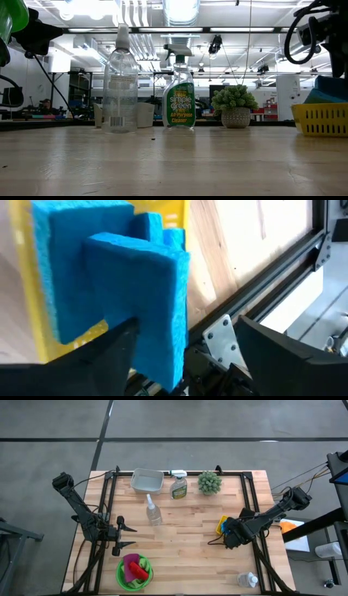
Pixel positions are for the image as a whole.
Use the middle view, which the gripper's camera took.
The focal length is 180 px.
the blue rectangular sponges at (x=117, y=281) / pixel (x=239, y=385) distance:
124 mm
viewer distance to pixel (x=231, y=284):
281 mm
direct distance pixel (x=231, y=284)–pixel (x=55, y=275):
239 mm
